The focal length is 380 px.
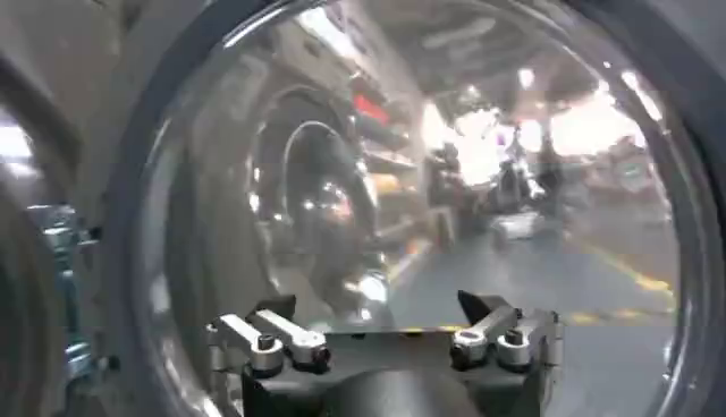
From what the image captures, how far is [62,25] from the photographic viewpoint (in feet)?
1.223

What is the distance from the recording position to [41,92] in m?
0.316

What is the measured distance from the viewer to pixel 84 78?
392 millimetres

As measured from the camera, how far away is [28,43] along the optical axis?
1.123ft
